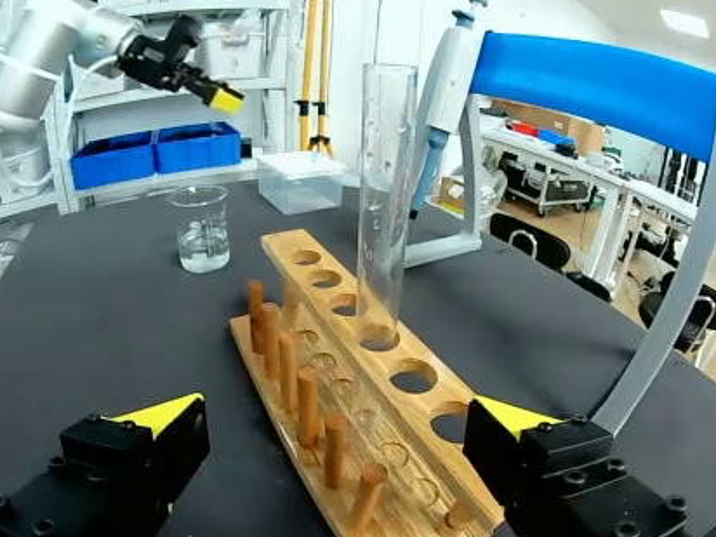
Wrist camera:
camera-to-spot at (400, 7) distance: 225 cm
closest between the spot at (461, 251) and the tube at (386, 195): The tube at (386, 195)
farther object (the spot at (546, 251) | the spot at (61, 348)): The spot at (546, 251)
